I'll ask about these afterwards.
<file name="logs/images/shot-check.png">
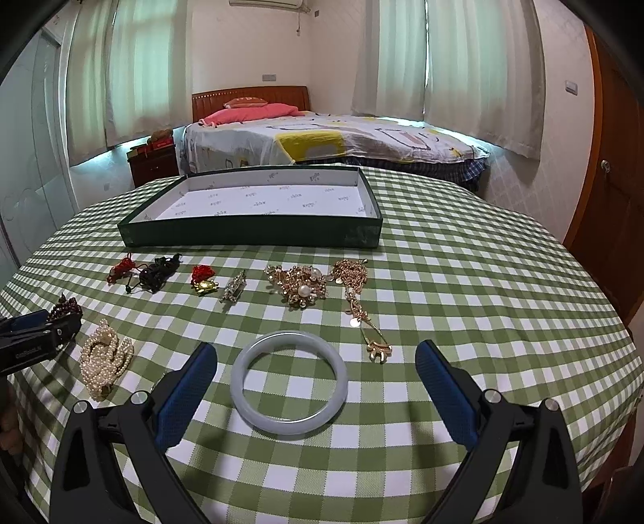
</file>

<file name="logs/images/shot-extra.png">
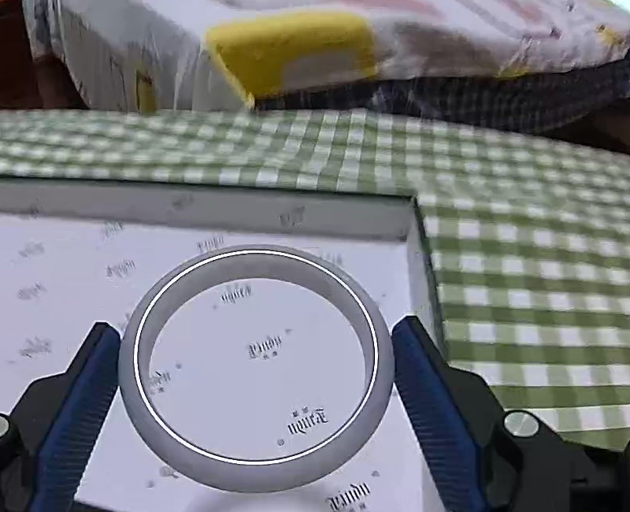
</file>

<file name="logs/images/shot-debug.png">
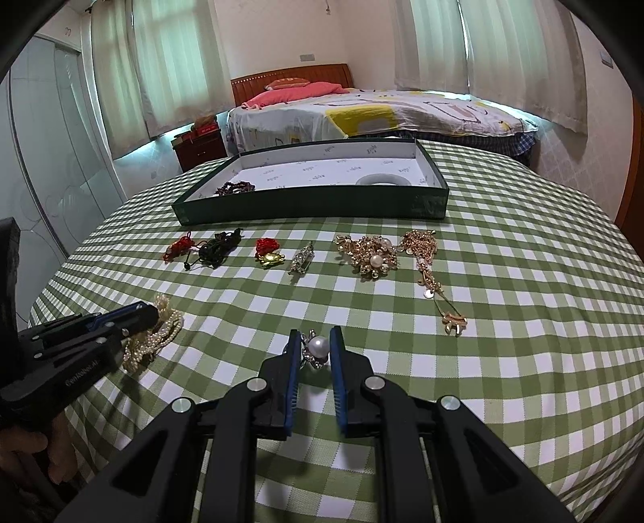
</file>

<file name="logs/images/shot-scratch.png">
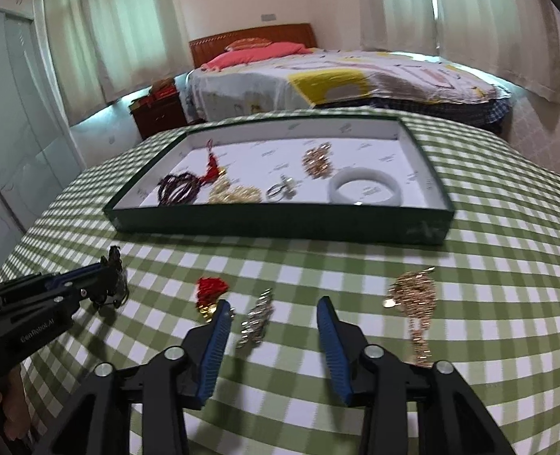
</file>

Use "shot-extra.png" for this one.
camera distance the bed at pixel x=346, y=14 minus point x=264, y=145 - 10.8 centimetres
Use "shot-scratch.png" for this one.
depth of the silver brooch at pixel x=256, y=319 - 13.8 centimetres
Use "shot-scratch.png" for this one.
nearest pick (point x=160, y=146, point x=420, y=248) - Point x=420, y=248
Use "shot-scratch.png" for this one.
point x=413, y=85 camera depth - 59.4 centimetres
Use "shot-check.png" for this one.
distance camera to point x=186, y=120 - 176.7 centimetres
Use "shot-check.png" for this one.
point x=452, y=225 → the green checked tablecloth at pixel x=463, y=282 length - 13.0 centimetres
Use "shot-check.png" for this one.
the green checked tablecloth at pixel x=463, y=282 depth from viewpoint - 20.6 centimetres
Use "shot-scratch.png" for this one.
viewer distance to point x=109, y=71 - 147.1 centimetres
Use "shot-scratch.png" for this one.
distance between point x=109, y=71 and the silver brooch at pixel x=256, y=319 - 249.6 centimetres
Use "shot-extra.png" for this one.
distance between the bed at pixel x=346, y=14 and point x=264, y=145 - 24.0 centimetres
